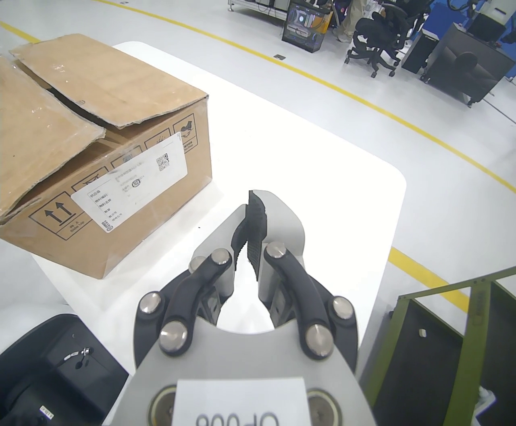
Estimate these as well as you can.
How much length does the white label @ [111, 199] have? [cm] -> 12.6 cm
If I'm looking through this camera, how far away is the white label @ [111, 199]? [cm] -> 20.4 cm
